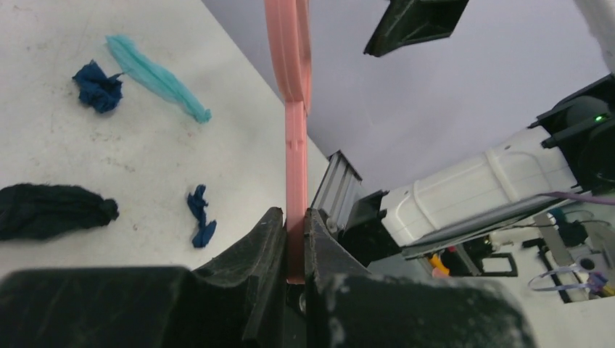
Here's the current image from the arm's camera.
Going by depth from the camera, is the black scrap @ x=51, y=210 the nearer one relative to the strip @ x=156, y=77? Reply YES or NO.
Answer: YES
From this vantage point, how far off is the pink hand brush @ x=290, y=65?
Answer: 10.3 cm
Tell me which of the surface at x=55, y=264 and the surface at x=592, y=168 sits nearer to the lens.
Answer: The surface at x=55, y=264
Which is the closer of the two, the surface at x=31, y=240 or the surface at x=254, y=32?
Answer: The surface at x=31, y=240
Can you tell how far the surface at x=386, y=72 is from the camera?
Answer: 59.1 cm
